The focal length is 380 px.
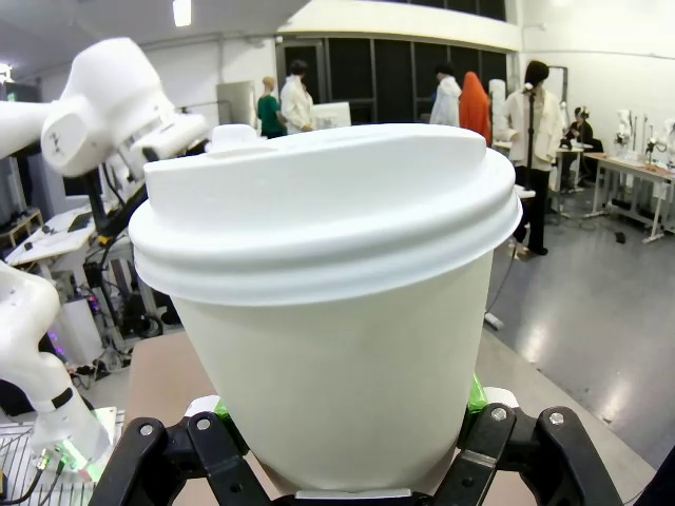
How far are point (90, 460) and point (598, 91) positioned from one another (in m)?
6.554

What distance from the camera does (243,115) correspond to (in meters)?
5.610

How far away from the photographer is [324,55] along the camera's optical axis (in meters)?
5.551

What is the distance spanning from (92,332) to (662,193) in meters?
5.426

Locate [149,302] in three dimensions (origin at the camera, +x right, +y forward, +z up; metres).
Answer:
(-1.103, 2.063, -0.224)

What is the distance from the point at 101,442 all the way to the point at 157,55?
5923 mm

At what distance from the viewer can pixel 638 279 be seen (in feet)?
8.160

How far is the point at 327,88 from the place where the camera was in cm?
576.2

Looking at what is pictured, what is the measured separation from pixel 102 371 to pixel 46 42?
12.615 feet

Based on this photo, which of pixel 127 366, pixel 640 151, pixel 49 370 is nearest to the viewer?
pixel 49 370

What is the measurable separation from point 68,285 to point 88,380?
1.941 ft

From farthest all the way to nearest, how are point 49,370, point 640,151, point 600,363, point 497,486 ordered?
point 640,151, point 600,363, point 49,370, point 497,486

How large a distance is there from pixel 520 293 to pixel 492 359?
0.823m

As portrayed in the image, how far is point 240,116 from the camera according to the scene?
5.613m

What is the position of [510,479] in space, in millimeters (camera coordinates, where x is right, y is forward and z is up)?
(255, 462, -316)

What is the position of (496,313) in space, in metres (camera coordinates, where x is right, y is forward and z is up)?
(1.011, 2.294, -0.318)

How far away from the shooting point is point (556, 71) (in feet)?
16.654

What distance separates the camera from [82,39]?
11.067ft

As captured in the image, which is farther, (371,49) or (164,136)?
(371,49)

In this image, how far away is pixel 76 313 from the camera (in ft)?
6.221

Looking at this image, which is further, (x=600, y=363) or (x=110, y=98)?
(x=600, y=363)

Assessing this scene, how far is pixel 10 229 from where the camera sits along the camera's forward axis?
3199mm

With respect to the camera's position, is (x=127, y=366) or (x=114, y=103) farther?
(x=127, y=366)
